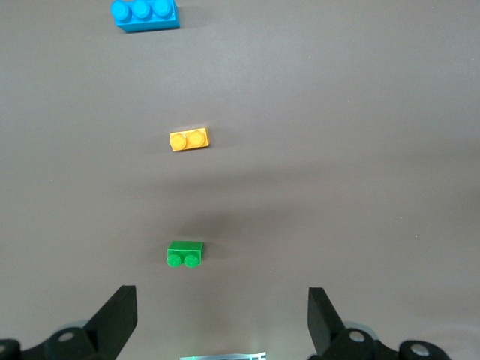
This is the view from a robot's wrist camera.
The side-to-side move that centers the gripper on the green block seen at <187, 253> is 91 mm left.
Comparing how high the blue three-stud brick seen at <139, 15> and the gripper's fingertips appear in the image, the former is higher.
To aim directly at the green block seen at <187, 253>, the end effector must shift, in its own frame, down.
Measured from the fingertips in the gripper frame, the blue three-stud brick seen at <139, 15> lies 145 mm left, 290 mm up and 295 mm forward.
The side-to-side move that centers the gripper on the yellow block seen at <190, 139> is 76 mm left.
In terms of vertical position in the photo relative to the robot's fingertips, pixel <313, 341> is further down.
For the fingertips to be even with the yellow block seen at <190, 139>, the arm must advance 334 mm.
